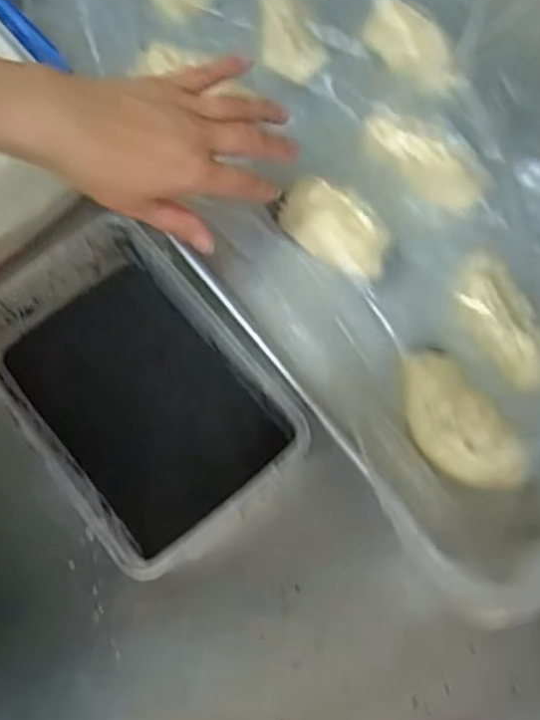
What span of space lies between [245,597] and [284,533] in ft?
0.161

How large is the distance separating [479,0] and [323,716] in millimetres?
500

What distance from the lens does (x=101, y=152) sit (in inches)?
15.16

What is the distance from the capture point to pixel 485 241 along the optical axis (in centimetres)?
50.3

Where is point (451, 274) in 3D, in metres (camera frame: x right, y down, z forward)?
(0.126, -0.060, 0.507)

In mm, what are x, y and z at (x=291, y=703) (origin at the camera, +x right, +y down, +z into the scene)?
(13, 211, 451)

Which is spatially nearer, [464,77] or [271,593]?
[271,593]

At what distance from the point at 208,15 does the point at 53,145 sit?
264 mm

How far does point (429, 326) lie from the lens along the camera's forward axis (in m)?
0.505

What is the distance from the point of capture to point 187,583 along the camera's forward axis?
0.478 m

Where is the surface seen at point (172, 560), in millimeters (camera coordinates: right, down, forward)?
(-55, 114, 413)

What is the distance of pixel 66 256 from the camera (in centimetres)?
48.5

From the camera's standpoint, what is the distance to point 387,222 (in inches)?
20.60

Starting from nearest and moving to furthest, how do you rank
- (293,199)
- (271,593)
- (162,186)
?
(162,186) → (271,593) → (293,199)

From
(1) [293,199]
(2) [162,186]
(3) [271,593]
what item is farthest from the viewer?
(1) [293,199]

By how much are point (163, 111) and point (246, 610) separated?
12.34 inches

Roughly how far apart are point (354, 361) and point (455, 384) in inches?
2.74

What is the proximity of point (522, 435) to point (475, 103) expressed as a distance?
0.241 m

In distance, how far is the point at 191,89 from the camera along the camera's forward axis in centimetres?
43.4

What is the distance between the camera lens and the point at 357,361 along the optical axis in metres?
0.505

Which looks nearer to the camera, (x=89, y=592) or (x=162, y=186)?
(x=162, y=186)

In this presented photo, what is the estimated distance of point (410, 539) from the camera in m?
0.428

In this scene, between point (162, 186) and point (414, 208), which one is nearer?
point (162, 186)
